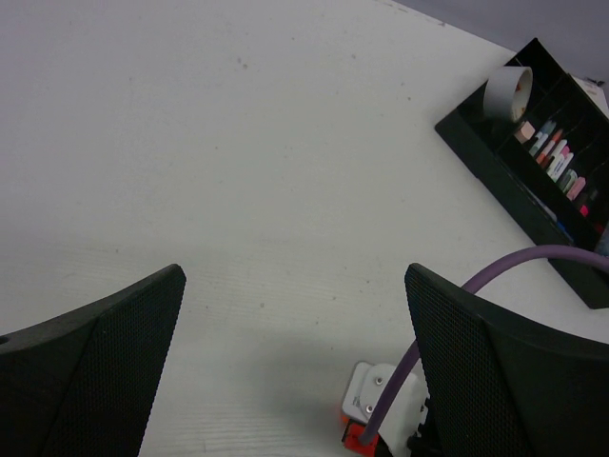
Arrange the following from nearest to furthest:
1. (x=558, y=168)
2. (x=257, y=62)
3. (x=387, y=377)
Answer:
(x=387, y=377)
(x=257, y=62)
(x=558, y=168)

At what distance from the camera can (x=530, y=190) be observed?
0.579 m

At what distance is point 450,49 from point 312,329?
0.563 meters

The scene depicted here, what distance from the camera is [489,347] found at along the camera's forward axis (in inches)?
3.11

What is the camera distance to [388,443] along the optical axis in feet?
0.811

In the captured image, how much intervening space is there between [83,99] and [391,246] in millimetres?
392

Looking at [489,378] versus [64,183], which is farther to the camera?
[64,183]

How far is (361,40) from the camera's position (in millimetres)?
582

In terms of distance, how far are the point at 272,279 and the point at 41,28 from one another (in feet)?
1.226

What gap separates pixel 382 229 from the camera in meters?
0.480

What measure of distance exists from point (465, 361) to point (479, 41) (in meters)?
0.781

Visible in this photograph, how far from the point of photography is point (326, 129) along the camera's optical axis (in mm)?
500

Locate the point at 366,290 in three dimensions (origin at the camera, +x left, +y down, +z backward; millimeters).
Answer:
(-67, 71, -444)

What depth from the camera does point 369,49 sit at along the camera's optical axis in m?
0.583

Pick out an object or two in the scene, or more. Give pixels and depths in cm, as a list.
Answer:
- tray [495, 162]: 53.6 cm

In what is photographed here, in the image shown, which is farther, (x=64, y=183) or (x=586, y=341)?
(x=64, y=183)

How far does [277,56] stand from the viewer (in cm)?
50.9

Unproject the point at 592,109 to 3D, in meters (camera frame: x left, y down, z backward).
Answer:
(-0.526, -0.226, -0.684)
